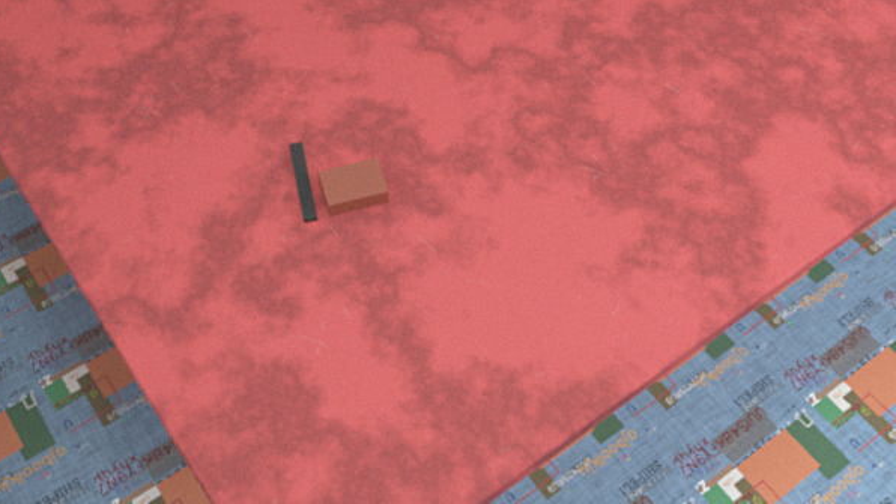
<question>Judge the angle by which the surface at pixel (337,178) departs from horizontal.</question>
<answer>0°</answer>
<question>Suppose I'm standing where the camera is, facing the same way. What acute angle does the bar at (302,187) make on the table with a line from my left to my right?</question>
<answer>77°</answer>
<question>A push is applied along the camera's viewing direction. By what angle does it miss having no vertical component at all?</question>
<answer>59°</answer>
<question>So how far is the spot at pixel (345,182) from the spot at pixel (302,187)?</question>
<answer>0.04 metres</answer>
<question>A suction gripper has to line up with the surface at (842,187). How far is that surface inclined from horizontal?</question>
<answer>0°</answer>
